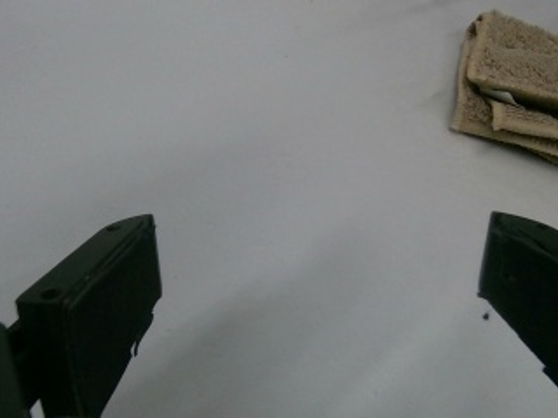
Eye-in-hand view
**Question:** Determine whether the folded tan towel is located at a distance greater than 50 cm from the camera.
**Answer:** No

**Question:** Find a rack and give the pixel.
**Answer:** Not visible

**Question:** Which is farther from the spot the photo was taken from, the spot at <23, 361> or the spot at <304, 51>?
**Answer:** The spot at <304, 51>

